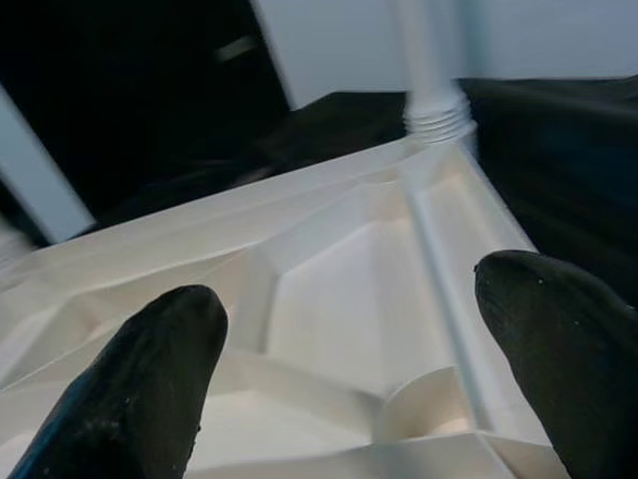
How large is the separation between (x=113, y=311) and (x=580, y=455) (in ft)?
1.143

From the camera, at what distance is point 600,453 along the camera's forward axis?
6.9cm

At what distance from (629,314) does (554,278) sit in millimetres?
12

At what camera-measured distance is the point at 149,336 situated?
0.073m

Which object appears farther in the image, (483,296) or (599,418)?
(483,296)

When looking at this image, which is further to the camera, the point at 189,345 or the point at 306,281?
the point at 306,281

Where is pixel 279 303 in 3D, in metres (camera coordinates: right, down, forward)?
(-0.027, 0.044, 0.303)

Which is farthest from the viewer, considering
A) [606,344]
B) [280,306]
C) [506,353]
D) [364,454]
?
[280,306]

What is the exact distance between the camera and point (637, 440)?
63 mm

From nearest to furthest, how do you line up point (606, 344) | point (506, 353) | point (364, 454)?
1. point (606, 344)
2. point (506, 353)
3. point (364, 454)

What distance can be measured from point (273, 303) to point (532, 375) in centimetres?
23.1

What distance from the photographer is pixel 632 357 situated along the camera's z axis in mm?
62

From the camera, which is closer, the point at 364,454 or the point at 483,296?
the point at 483,296

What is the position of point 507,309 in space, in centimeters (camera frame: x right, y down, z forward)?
(3.9, 1.5, 9.2)

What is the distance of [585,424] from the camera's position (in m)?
0.072

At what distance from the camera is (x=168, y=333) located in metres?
0.076

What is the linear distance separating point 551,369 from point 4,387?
0.307m

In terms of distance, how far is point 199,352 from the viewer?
88 mm

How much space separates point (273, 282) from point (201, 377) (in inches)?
9.23

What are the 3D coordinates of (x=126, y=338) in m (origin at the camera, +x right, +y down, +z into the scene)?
(-0.032, 0.017, 0.074)

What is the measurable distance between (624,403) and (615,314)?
0.042ft

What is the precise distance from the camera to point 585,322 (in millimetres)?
68

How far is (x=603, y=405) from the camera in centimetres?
6.7
